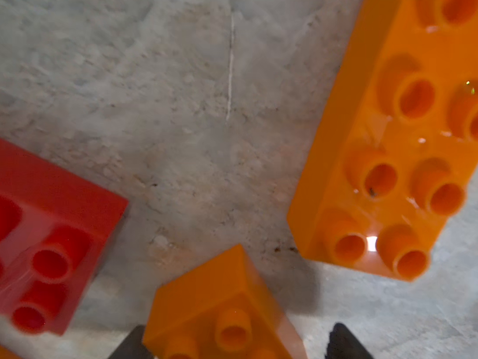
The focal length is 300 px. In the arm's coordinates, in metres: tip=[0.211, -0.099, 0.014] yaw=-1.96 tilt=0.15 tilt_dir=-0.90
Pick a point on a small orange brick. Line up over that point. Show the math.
Small orange brick: pixel (223, 292)
Spot straight below the gripper: (241, 333)
Gap right in the image: about -0.006 m
Gap up in the image: about 0.027 m
Image right, in the arm's axes = (cos(yaw), sin(yaw)) = (cos(-1.96), sin(-1.96)) = (-0.379, -0.925)
Image up, in the arm's axes = (-sin(yaw), cos(yaw)) = (0.925, -0.379)
Move = gap right * image right + gap up * image up = -0.006 * (-0.379, -0.925) + 0.027 * (0.925, -0.379) = (0.027, -0.005) m
Goal = tip + move = (0.211, -0.099) + (0.027, -0.005) = (0.238, -0.104) m
Length of the move = sqrt(0.027^2 + (-0.005)^2) = 0.027 m
Lined up already (within 0.02 m)? 0.027 >= 0.02, so no
